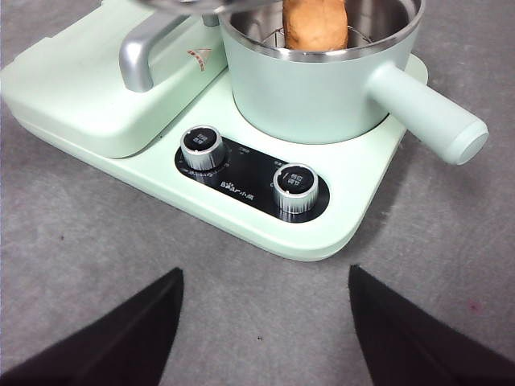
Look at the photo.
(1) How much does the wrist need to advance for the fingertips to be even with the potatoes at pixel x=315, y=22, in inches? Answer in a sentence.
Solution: The forward distance from the fingertips along the gripper's axis to the potatoes at pixel x=315, y=22 is 7.9 inches.
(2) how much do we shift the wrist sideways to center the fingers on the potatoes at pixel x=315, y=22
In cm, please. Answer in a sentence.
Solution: The lateral shift required before the jaws line up with the potatoes at pixel x=315, y=22 is 3.9 centimetres right.
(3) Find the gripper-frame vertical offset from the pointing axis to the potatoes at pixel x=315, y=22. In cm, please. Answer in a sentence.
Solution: The up/down move of the end effector in its own frame that lines it up with the potatoes at pixel x=315, y=22 is 9.2 centimetres up.
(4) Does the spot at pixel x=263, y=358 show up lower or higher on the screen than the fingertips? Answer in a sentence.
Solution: The spot at pixel x=263, y=358 is lower in the 2D image.
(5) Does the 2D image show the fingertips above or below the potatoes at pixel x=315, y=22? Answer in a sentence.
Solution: The fingertips appear below the potatoes at pixel x=315, y=22 in the 2D image.
